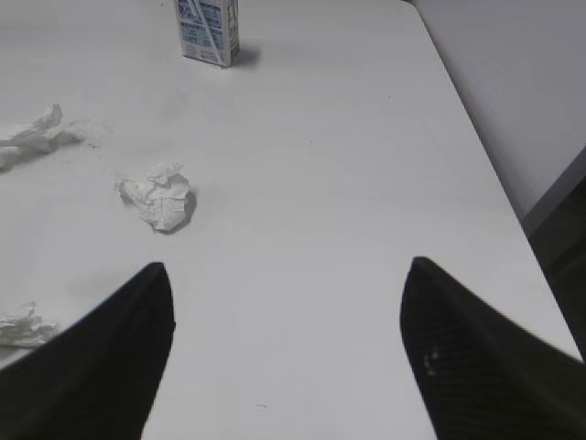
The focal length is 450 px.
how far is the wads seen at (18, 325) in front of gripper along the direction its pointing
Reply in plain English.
Approximately 149mm.
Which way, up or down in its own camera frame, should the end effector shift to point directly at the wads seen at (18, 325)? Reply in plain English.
Camera frame says down.
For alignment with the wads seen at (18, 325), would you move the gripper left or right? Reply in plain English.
That's left.
